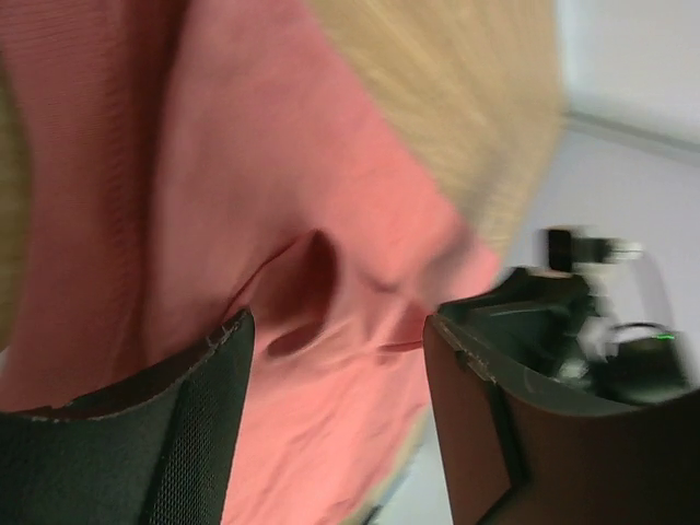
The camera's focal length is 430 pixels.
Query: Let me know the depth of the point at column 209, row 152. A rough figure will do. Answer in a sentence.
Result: The point at column 209, row 152 sits 11 centimeters from the camera.
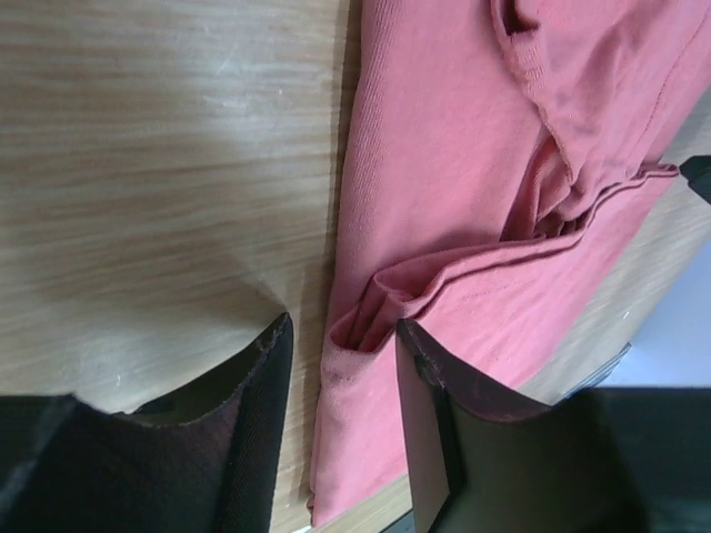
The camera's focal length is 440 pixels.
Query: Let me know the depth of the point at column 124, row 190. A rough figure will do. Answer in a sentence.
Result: The point at column 124, row 190 sits 9 centimeters from the camera.
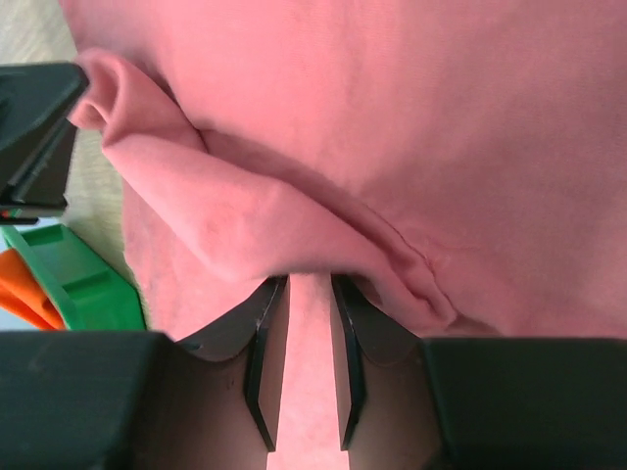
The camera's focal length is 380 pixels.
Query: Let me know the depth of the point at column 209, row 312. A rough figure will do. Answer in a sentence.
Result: The point at column 209, row 312 sits 24 centimeters from the camera.
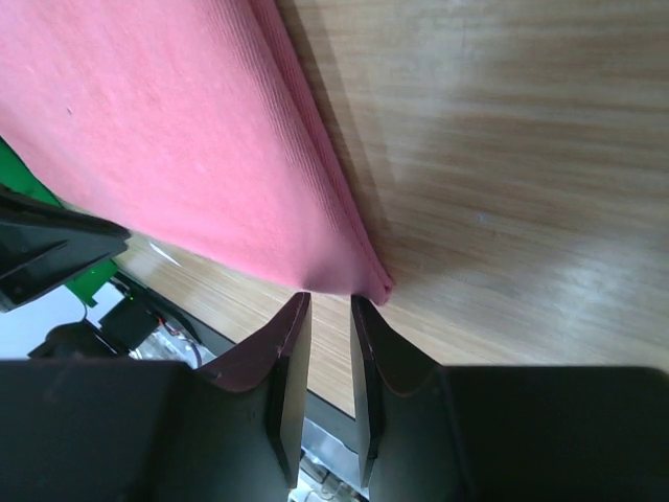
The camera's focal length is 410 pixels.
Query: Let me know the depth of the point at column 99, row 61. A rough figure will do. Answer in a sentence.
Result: The point at column 99, row 61 sits 13 centimeters from the camera.
